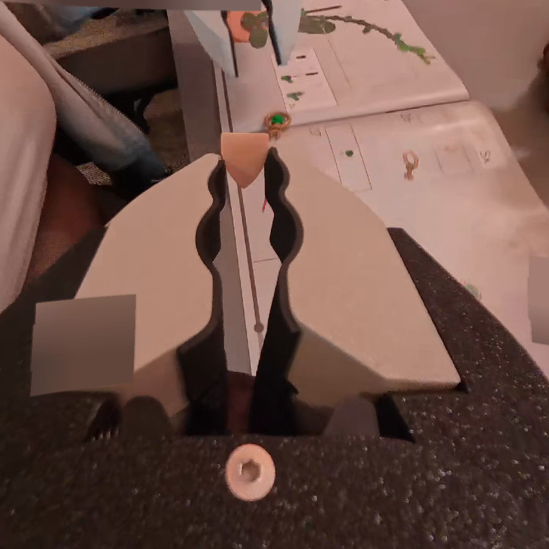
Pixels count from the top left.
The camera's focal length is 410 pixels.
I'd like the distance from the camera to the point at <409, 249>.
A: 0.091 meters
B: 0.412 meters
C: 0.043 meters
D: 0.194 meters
A

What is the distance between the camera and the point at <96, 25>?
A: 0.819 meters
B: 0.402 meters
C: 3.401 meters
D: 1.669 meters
A

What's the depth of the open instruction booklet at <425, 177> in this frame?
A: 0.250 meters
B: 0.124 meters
A

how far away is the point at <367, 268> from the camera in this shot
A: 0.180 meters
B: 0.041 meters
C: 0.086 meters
C

